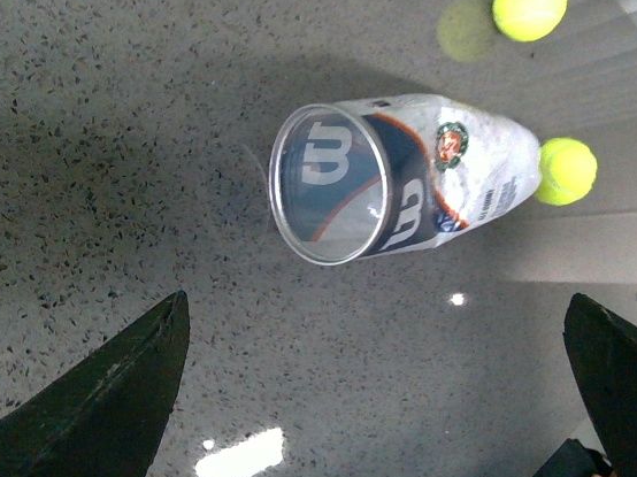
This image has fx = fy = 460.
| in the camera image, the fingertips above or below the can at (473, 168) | below |
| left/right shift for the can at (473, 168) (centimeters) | right by 6.8 |
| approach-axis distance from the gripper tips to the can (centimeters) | 14.8 |
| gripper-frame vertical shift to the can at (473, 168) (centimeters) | down by 3.1 |
